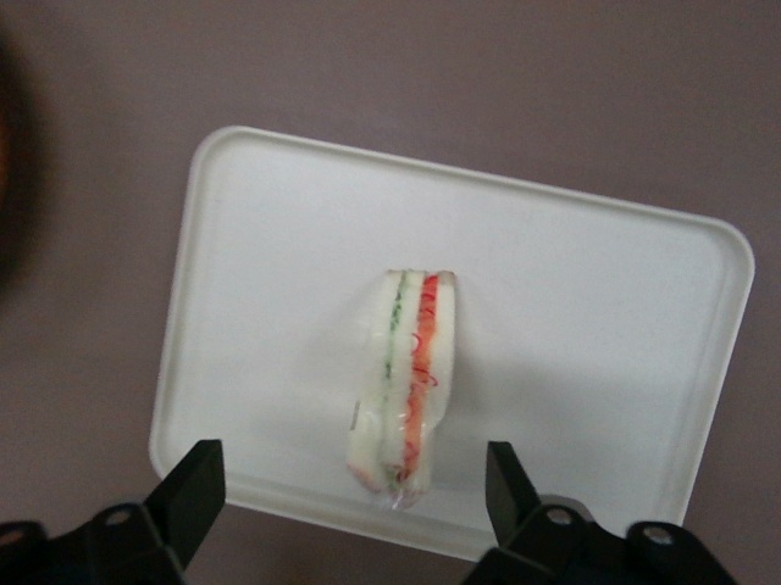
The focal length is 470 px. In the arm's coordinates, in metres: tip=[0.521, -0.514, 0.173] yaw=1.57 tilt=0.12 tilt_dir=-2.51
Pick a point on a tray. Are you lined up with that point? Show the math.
Tray: at (572, 291)
Where the gripper would land: (388, 370)
Offset right in the picture ≈ 0.123 m
Offset up in the picture ≈ 0.045 m
Picture right, in the arm's axes = (cos(yaw), sin(yaw)) = (cos(1.57), sin(1.57)) = (0.001, 1.000)
Picture up, in the arm's axes = (-sin(yaw), cos(yaw)) = (-1.000, 0.001)
Move = offset right * picture right + offset up * picture up = 0.123 * (0.001, 1.000) + 0.045 * (-1.000, 0.001) = (-0.045, 0.123) m
Goal = tip + move = (0.521, -0.514) + (-0.045, 0.123) = (0.476, -0.391) m
Length of the move = sqrt((-0.045)^2 + 0.123^2) = 0.131 m
Lined up (within 0.02 m)? 0.131 >= 0.02, so no
